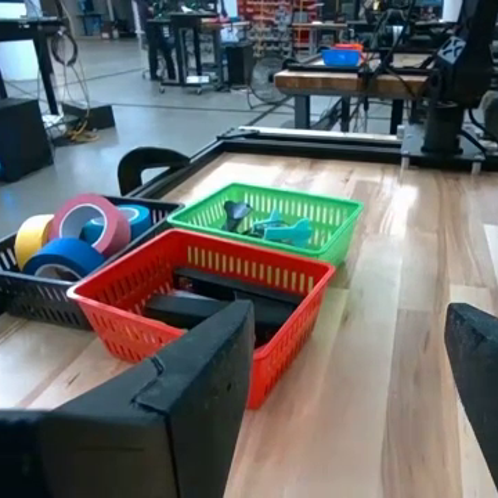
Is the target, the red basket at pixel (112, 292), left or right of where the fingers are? left
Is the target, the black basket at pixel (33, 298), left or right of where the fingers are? left
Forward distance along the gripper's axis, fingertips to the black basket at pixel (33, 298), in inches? roughly 8.4 in
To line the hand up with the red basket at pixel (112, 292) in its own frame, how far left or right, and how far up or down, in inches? left: 6.3 in, down: 3.4 in
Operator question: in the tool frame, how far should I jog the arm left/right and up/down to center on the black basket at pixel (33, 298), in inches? left: 8.9 in, down: 3.7 in
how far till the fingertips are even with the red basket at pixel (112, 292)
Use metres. roughly 0.205 m
